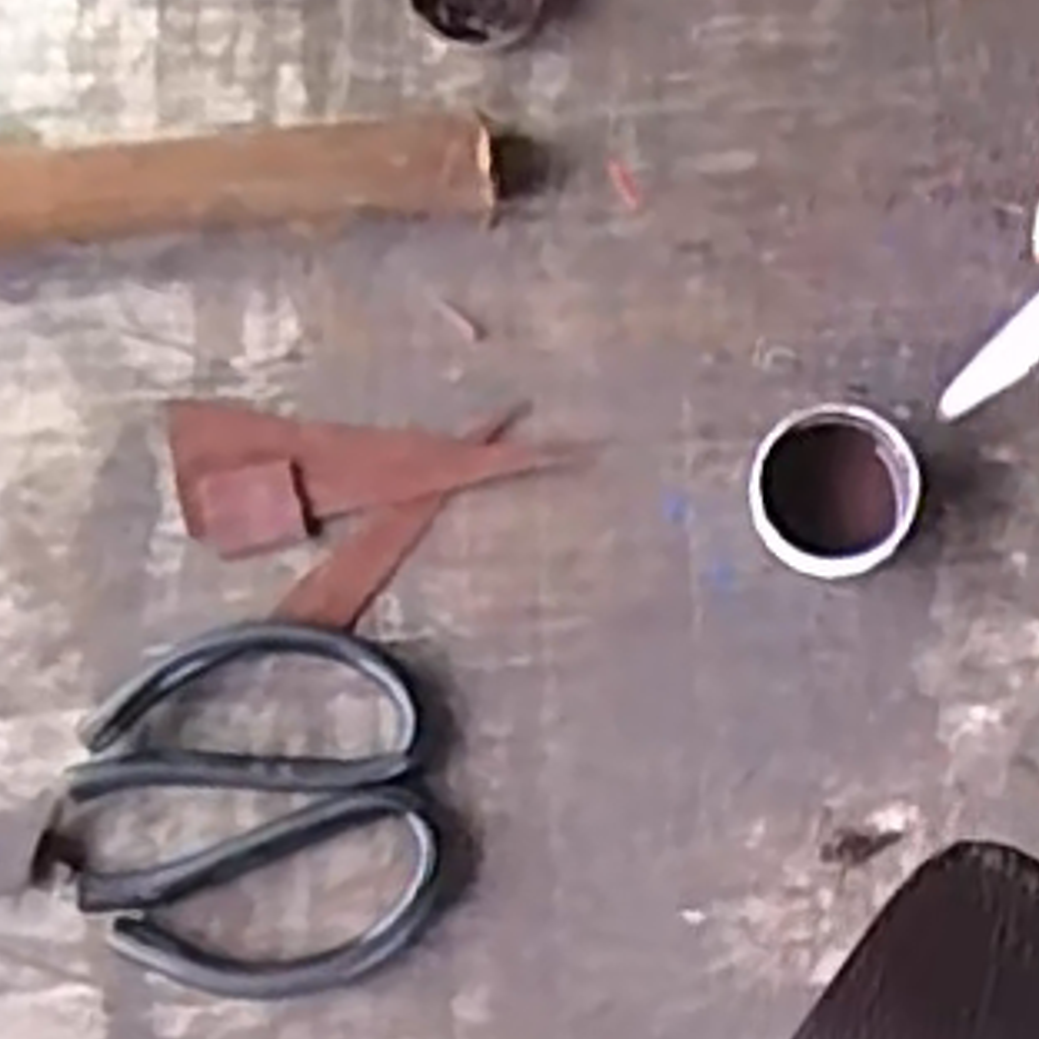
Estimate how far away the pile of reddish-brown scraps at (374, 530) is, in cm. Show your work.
Edge pixels: (166, 436), (587, 452)
Physical size ≈ 12.4 cm
Size in the image = sqrt((587 - 166)^2 + (452 - 436)^2) = 421 px
Focal length ≈ 1880 px
Depth = focal length * physical size / size in the image = 1880 * 12.4 / 421 = 55.4 cm
